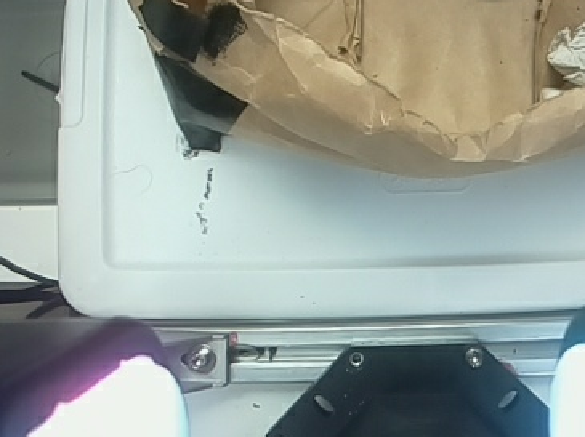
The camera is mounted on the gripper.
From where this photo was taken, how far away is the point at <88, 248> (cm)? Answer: 31.0
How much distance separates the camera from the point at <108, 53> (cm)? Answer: 30.8
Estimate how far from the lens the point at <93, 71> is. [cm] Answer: 30.9
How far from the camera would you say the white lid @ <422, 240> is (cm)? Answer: 28.3
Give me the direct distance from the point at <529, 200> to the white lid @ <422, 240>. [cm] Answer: 6.3
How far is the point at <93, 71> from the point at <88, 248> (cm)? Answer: 10.2
